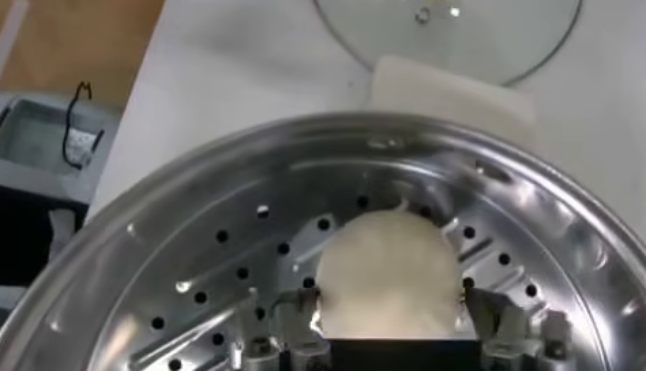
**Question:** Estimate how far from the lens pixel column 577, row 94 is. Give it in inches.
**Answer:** 16.1 in.

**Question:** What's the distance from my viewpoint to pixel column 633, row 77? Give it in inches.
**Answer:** 16.2 in.

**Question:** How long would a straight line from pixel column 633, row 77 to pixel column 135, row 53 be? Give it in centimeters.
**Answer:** 112.0 cm.

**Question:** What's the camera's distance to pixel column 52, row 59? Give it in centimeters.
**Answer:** 117.9 cm.

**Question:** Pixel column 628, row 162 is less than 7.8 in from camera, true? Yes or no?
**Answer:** No.

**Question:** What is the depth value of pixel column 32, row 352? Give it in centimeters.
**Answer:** 22.8 cm.

